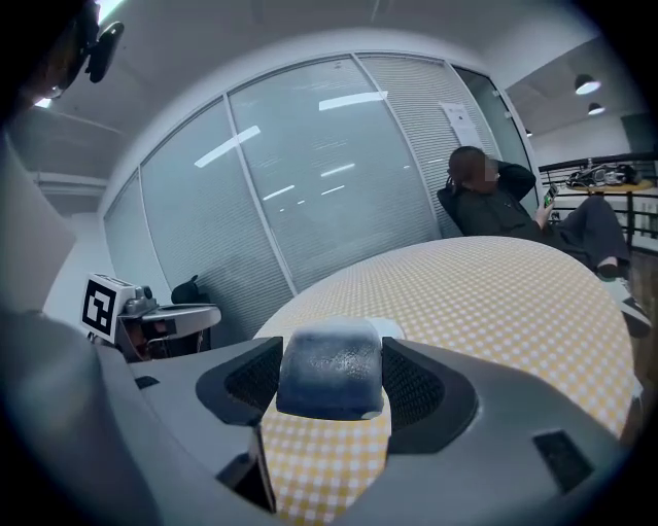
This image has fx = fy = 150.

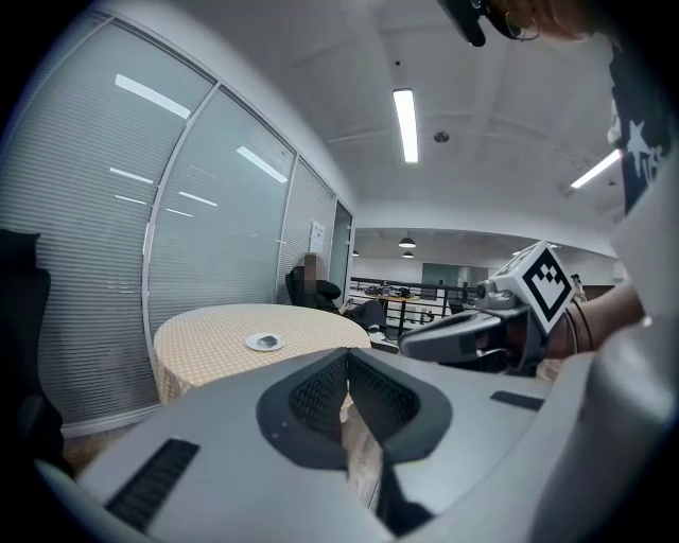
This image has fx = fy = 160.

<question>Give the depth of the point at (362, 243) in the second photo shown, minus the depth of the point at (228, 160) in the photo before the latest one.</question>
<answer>4659 mm</answer>
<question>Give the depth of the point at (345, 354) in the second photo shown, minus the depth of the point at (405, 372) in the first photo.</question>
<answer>36 mm</answer>
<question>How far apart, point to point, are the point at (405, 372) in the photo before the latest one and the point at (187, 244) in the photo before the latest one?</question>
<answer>1410 mm</answer>
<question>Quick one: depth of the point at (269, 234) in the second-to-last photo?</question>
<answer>946 mm</answer>
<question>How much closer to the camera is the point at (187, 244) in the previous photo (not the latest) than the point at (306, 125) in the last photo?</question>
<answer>682 mm</answer>
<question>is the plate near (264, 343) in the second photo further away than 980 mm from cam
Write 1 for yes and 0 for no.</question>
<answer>0</answer>
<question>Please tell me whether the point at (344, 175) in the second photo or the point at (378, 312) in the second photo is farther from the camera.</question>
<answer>the point at (344, 175) in the second photo</answer>
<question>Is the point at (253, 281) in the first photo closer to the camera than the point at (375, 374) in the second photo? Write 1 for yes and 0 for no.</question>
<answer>0</answer>
